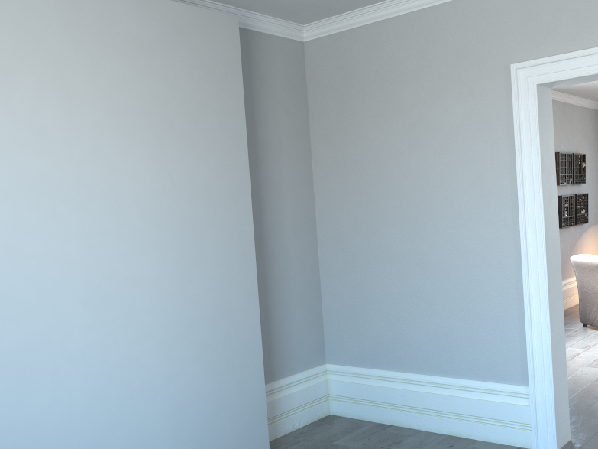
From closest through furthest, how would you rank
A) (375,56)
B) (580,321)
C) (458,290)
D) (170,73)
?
(170,73) < (458,290) < (375,56) < (580,321)

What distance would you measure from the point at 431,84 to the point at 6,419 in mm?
2955

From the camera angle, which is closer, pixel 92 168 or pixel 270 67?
pixel 92 168

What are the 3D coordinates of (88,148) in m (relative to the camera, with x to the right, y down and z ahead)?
(-0.97, -0.35, 3.18)

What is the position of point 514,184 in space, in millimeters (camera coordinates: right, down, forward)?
(1239, -229, 3862)

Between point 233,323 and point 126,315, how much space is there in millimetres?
710

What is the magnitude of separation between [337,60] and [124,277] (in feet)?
7.27

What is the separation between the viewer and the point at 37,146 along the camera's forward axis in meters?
2.99

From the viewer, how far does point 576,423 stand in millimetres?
4211

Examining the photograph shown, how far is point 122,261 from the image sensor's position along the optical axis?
10.8 ft

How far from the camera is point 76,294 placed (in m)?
3.10

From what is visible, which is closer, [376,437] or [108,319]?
[108,319]

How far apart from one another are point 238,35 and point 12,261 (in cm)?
185

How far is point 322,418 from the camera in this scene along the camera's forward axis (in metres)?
4.72

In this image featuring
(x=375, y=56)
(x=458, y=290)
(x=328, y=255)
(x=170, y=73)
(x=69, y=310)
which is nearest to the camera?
(x=69, y=310)

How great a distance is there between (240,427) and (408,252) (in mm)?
1515

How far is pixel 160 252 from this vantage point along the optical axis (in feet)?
11.4

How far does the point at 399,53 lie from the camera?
14.2ft

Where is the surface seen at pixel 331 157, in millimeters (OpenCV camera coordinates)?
(224, -463, 4726)

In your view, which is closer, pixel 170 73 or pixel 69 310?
pixel 69 310

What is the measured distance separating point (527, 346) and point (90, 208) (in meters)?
2.48

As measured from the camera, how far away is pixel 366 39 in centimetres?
447

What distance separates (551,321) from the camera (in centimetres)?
377
